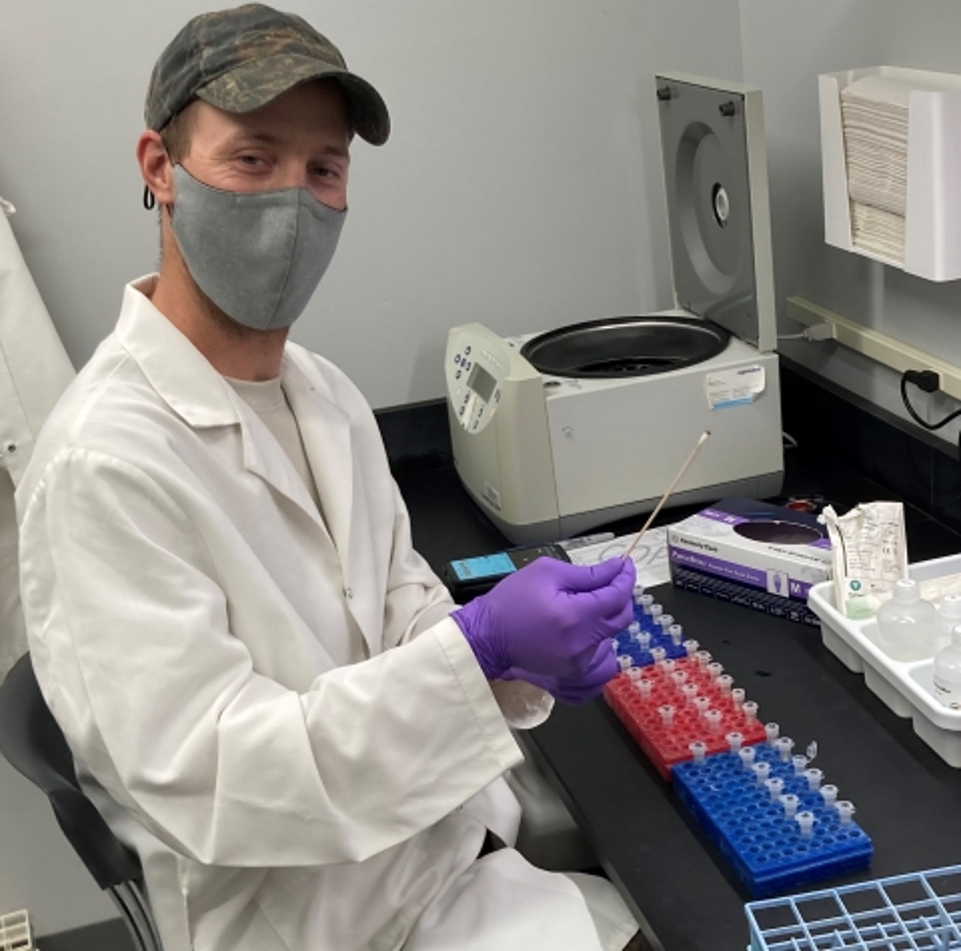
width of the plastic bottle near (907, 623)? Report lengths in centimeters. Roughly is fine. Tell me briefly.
Something like 5 cm.

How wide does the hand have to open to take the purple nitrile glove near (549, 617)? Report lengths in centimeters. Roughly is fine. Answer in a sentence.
I'd say 10 cm.

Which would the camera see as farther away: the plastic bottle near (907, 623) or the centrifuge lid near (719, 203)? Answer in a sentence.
The centrifuge lid sits farther back.

